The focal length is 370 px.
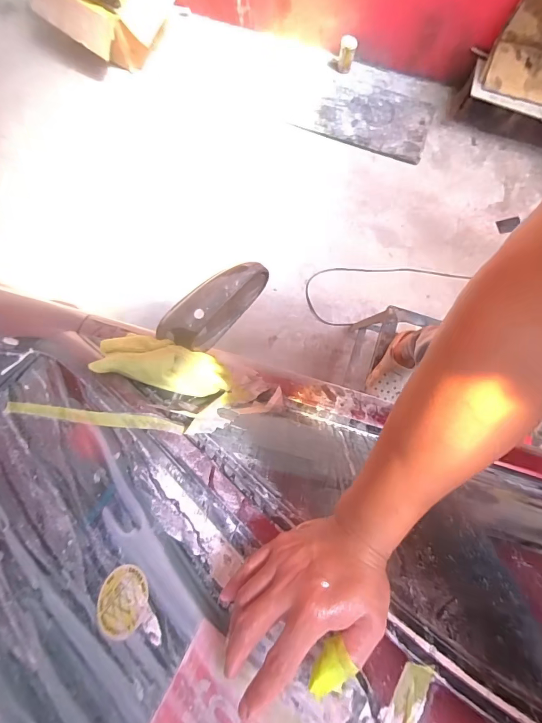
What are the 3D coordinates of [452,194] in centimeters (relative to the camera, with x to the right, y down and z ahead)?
(95.0, -87.6, 195.1)

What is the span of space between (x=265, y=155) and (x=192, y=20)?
90.4 cm

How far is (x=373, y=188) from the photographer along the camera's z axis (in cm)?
189.9

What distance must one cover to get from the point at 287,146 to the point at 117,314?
1.22 m

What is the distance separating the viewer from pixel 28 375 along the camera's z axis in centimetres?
68.2

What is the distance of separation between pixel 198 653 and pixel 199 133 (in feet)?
7.76

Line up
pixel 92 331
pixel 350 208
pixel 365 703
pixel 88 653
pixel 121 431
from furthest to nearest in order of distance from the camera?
pixel 350 208 → pixel 92 331 → pixel 121 431 → pixel 88 653 → pixel 365 703

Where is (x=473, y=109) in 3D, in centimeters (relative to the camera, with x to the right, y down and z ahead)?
(104.3, -129.8, 191.8)

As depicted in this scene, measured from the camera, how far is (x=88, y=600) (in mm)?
391

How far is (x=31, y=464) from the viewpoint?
53.2 cm

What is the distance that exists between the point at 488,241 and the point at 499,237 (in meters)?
0.06

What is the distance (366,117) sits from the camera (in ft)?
6.64

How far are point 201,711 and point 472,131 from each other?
255.6cm

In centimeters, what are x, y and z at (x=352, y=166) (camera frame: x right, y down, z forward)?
(41.9, -99.8, 190.6)

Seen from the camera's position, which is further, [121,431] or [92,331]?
[92,331]

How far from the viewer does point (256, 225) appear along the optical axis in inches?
79.40

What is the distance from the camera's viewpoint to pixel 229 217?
7.091 ft

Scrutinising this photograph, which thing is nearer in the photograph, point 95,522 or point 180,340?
point 95,522

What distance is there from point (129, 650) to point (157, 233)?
238.8 cm

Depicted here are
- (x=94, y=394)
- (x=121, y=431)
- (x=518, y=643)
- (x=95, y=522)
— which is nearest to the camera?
(x=518, y=643)

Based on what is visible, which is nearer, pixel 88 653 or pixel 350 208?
pixel 88 653

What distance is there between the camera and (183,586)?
1.180 ft

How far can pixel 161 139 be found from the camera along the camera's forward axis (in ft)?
7.07
